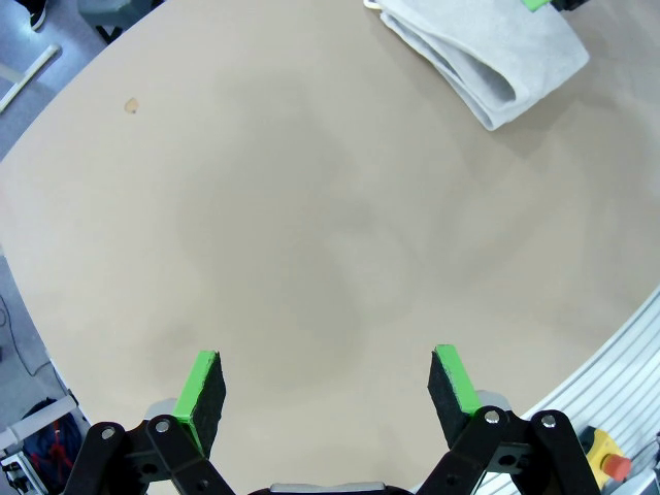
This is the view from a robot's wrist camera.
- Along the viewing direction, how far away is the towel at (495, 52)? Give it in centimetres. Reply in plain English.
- The distance from the camera to the towel at (495, 52) is 31.8 centimeters.
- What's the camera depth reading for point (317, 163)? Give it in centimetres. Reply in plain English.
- The picture puts point (317, 163) at a depth of 32.8 centimeters.
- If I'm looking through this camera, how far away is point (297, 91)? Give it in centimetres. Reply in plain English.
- The z-distance from the camera to point (297, 91) is 32.7 centimeters.
